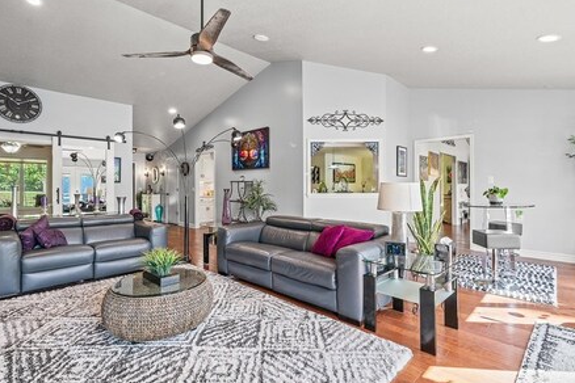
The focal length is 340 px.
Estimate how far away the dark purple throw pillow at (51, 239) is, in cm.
392.9
